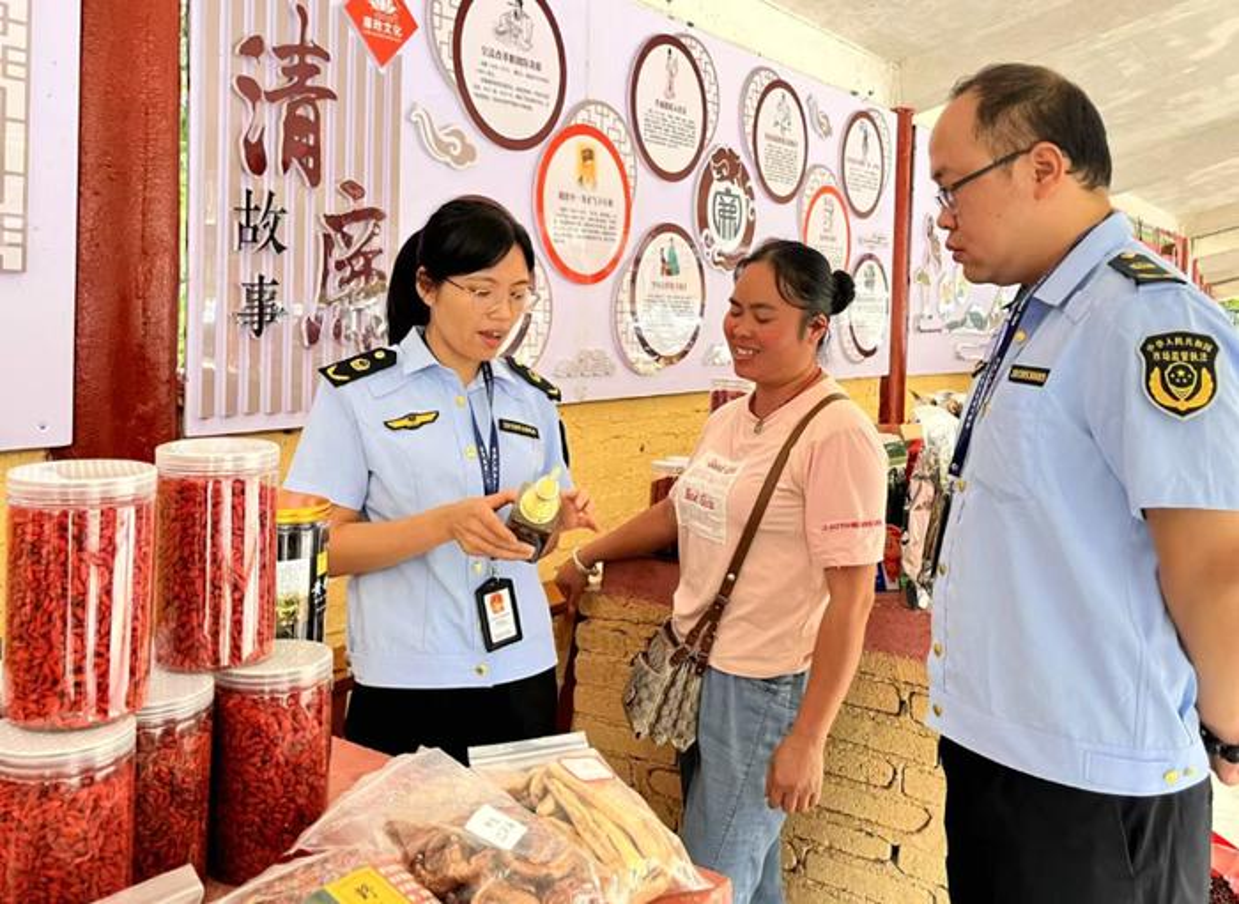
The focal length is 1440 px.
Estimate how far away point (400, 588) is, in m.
1.701
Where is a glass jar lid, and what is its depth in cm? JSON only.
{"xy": [218, 457], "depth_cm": 117.9}
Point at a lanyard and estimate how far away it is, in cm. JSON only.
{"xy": [1000, 356], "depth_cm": 157.9}
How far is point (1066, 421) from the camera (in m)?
1.451
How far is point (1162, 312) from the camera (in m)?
1.409
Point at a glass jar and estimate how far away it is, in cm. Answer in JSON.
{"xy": [269, 758], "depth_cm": 118.4}
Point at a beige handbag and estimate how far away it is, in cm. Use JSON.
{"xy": [691, 655], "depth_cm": 186.8}
